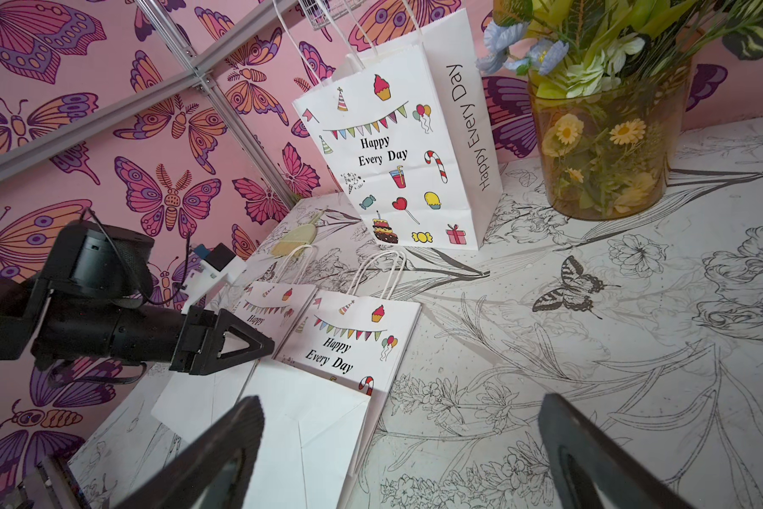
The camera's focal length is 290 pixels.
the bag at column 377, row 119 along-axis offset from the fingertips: 33.4 cm
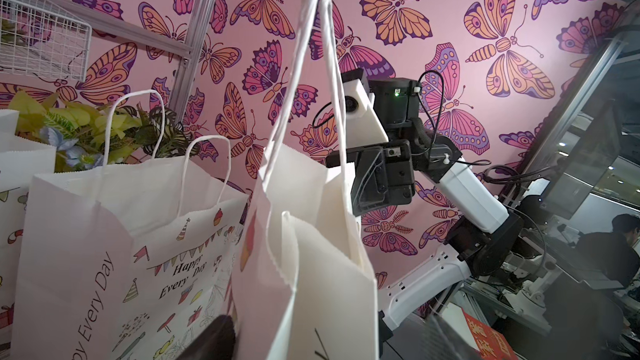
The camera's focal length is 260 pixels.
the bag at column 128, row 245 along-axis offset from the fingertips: 14.7 cm
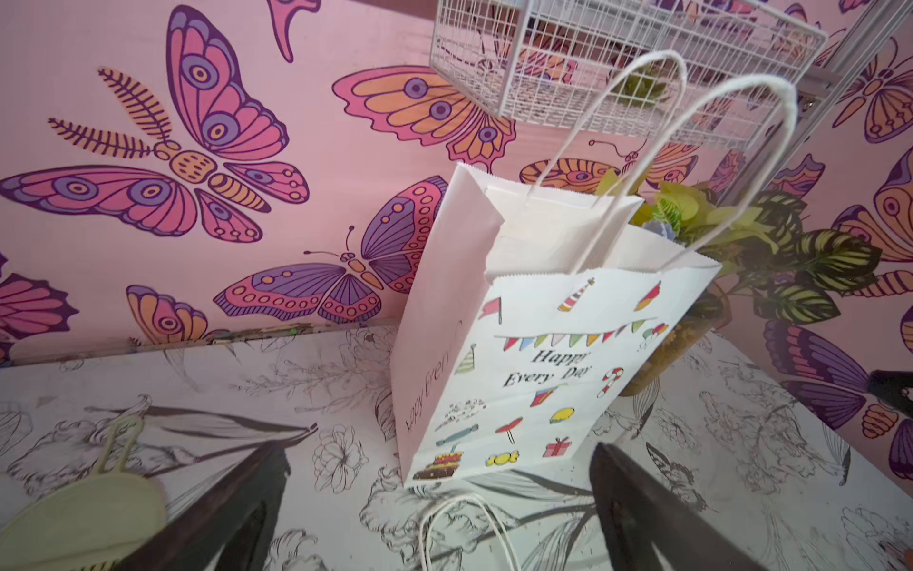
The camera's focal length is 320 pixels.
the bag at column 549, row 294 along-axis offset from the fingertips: 10.6 cm
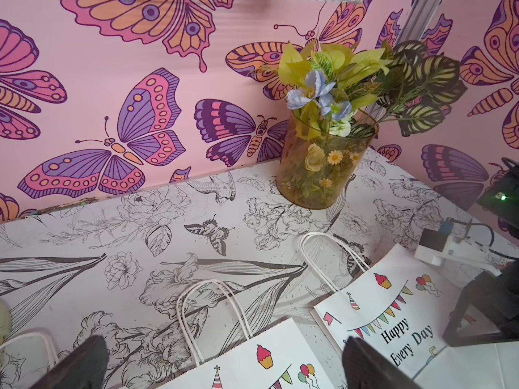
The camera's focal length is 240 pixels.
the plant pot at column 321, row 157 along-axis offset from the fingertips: 37.8 cm
